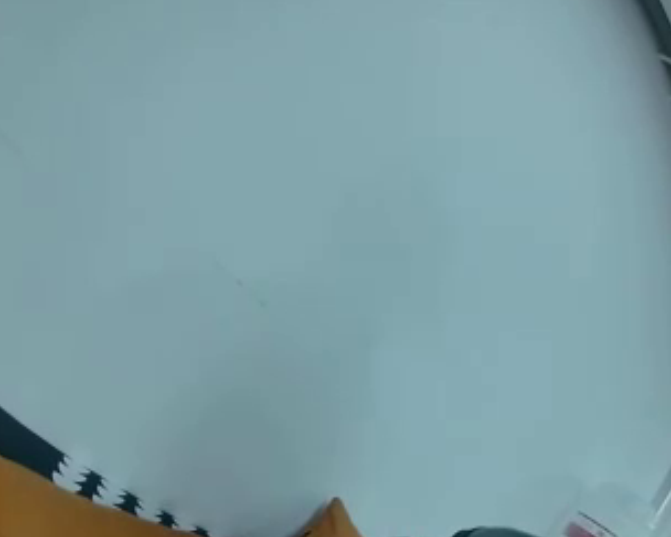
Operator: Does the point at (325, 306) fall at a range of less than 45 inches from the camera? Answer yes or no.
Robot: Yes.
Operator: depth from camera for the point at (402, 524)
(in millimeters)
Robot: That's 585 millimeters.
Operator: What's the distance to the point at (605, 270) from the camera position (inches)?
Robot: The point at (605, 270) sits about 32.4 inches away.
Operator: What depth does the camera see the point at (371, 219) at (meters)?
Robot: About 0.590 meters from the camera.
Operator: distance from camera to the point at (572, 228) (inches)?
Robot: 30.2 inches, roughly.
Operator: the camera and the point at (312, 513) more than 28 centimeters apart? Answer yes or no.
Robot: Yes.
